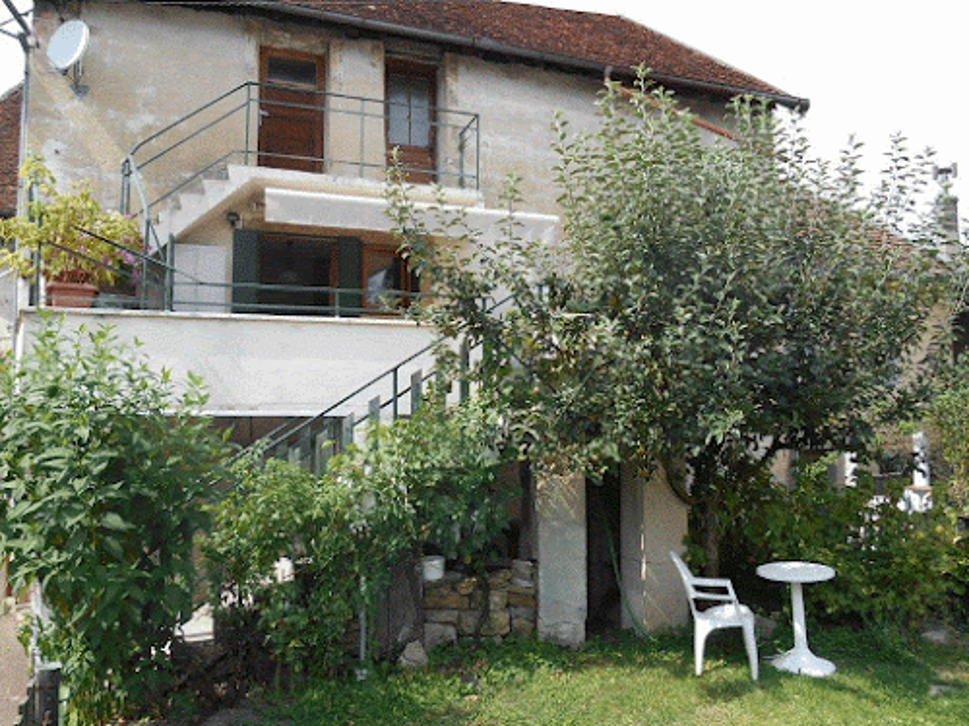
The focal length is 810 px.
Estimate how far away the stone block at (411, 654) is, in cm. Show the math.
Edges: (398, 659), (428, 659)
True size ~ 30.3 cm
Size in pixels = 428 - 398 = 30 px
Distance = focal length * true size / size in pixels = 810 * 30.3 / 30 = 818.1 cm
